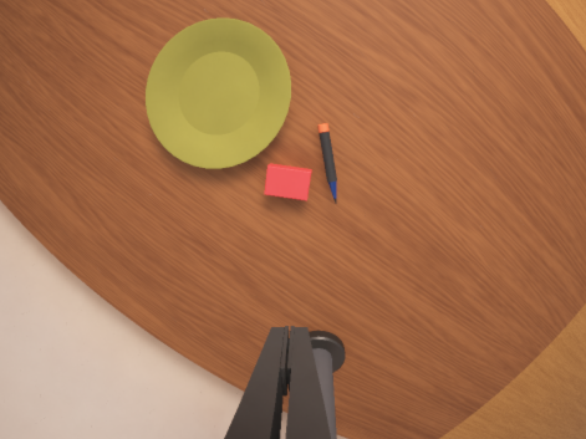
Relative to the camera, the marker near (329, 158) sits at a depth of 41.3 centimeters.
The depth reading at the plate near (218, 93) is 40.6 centimeters.
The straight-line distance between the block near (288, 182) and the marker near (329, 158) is 6.1 centimeters.
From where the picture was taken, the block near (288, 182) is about 41.5 centimeters away.
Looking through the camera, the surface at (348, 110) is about 40.5 centimeters away.
